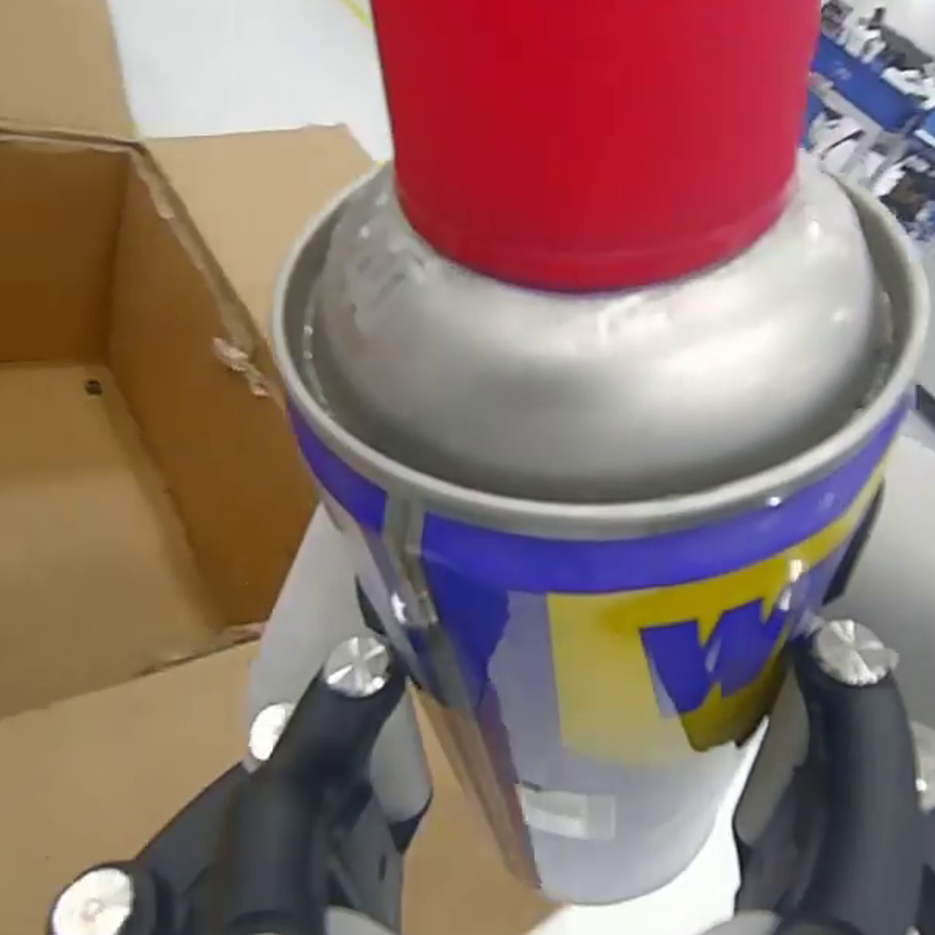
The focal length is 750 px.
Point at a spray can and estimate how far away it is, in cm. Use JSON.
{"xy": [600, 357], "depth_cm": 6.3}
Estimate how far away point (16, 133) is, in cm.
36.6
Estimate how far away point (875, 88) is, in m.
2.91
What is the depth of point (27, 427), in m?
0.44
